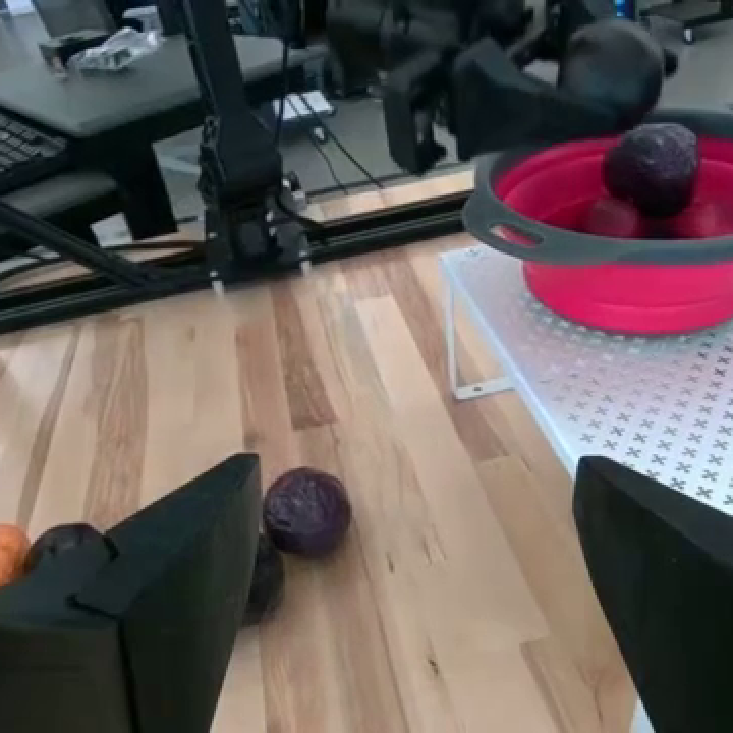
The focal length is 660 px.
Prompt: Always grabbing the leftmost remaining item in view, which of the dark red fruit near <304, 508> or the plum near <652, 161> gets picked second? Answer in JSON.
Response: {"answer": "the plum"}

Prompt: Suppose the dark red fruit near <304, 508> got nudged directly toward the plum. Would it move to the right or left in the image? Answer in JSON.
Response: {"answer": "right"}

